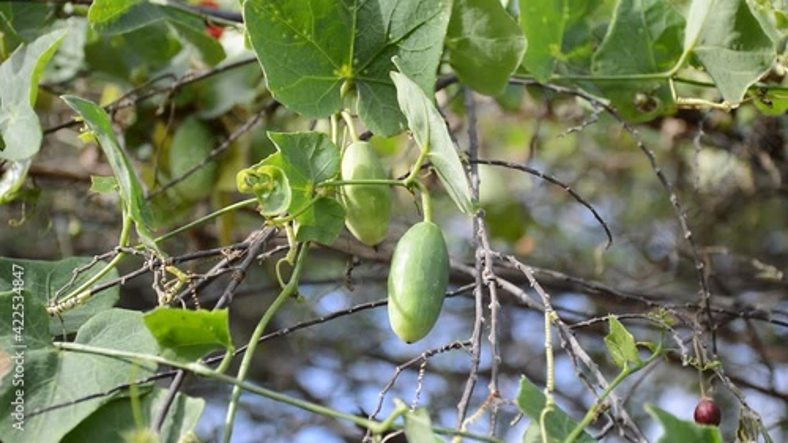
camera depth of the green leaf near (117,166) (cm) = 69
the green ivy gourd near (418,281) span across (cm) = 2
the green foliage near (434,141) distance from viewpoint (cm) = 70
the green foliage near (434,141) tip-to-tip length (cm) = 7
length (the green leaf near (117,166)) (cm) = 7
